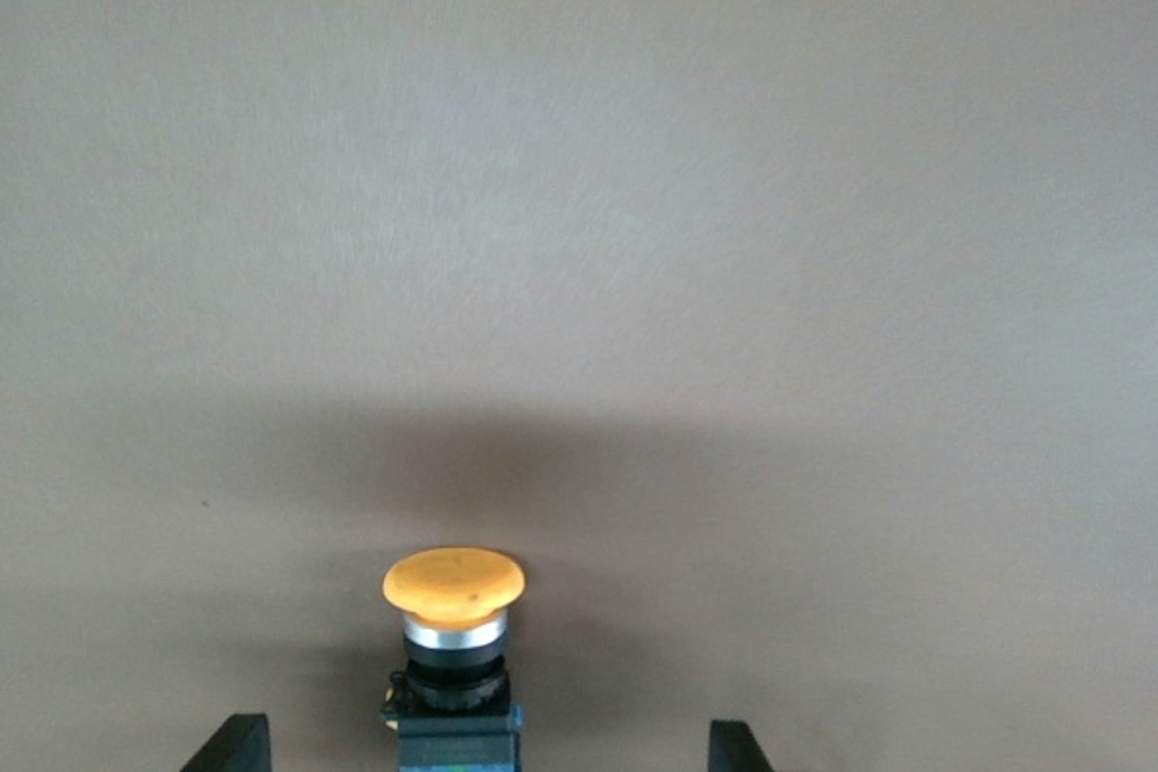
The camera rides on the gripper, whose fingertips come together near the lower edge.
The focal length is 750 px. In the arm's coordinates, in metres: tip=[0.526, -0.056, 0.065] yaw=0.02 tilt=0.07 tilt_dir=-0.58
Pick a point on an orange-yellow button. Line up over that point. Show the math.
Orange-yellow button: at (452, 587)
Spot straight below the gripper: (495, 657)
Offset right in the picture ≈ -0.012 m
Offset up in the picture ≈ 0.020 m
Picture right, in the arm's axes = (cos(yaw), sin(yaw)) = (cos(0.02), sin(0.02)) = (1.000, 0.020)
Picture up, in the arm's axes = (-sin(yaw), cos(yaw)) = (-0.020, 1.000)
Move = offset right × picture right + offset up × picture up = -0.012 × (1.000, 0.020) + 0.020 × (-0.020, 1.000) = (-0.012, 0.020) m
Target = tip + move = (0.526, -0.056) + (-0.012, 0.020) = (0.514, -0.036) m
Length of the move = √((-0.012)² + 0.020²) = 0.023 m
Lined up already (within 0.02 m)? 0.023 ≥ 0.02, so no
